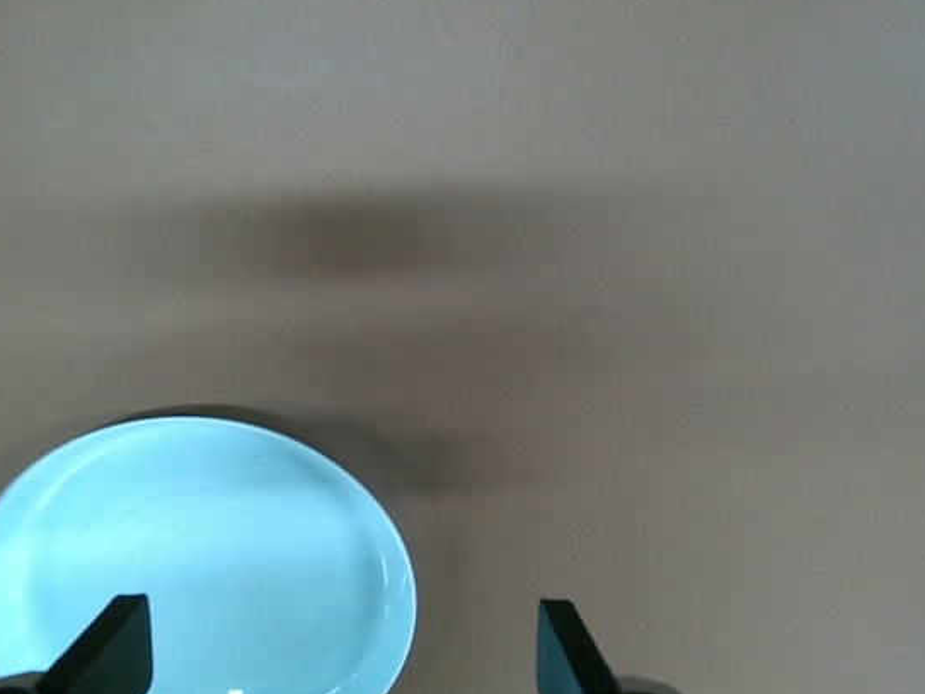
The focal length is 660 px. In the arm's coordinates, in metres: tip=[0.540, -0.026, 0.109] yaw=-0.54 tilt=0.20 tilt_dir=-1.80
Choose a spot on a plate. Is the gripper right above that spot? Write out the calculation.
Plate: pixel (271, 565)
Spot straight below the gripper: (347, 433)
Error right in the image ≈ -0.036 m
Error up in the image ≈ -0.061 m
Image right, in the arm's axes = (cos(yaw), sin(yaw)) = (cos(-0.54), sin(-0.54)) = (0.858, -0.514)
Image up, in the arm's axes = (-sin(yaw), cos(yaw)) = (0.514, 0.858)
Move = error right × image right + error up × image up = -0.036 × (0.858, -0.514) + (-0.061) × (0.514, 0.858) = (-0.062, -0.034) m
Target = tip + move = (0.540, -0.026) + (-0.062, -0.034) = (0.478, -0.060) m
Distance to move = √((-0.062)² + (-0.034)²) = 0.071 m
Lined up (within 0.02 m)? 0.071 ≥ 0.02, so no
